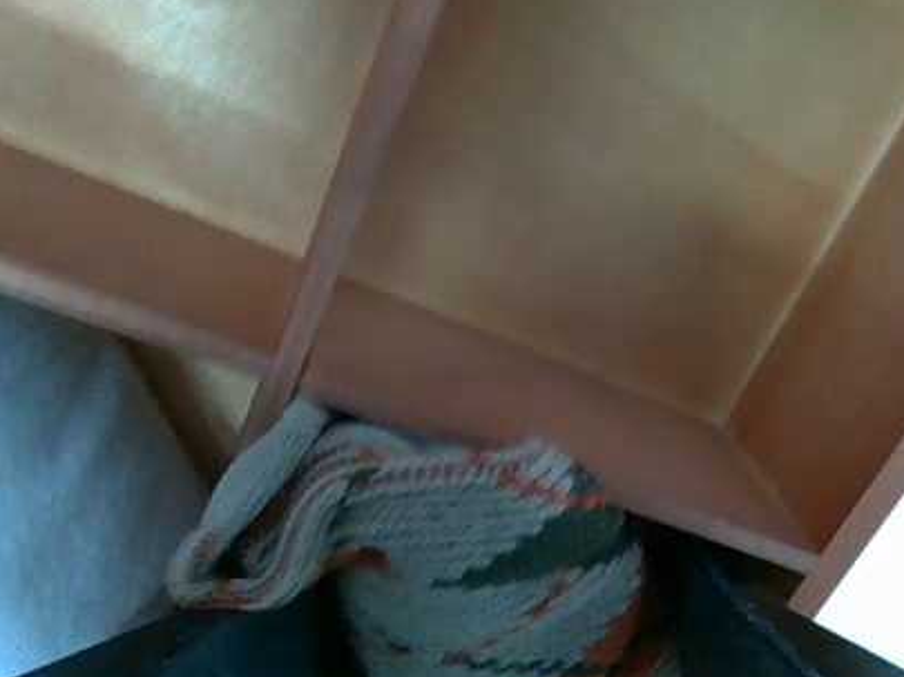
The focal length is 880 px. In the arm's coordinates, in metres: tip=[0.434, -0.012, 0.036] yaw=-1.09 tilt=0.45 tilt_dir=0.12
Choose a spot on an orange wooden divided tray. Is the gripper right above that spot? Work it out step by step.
Orange wooden divided tray: pixel (690, 202)
Going straight down, the gripper lands at: (495, 563)
Error right in the picture ≈ 0.037 m
Error up in the picture ≈ 0.055 m
Picture right, in the arm's axes = (cos(yaw), sin(yaw)) = (cos(-1.09), sin(-1.09)) = (0.462, -0.887)
Picture up, in the arm's axes = (-sin(yaw), cos(yaw)) = (0.887, 0.462)
Move = error right * picture right + error up * picture up = 0.037 * (0.462, -0.887) + 0.055 * (0.887, 0.462) = (0.066, -0.007) m
Target = tip + move = (0.434, -0.012) + (0.066, -0.007) = (0.500, -0.019) m
Distance to move = sqrt(0.066^2 + (-0.007)^2) = 0.066 m
Lined up (within 0.02 m)? 0.066 >= 0.02, so no
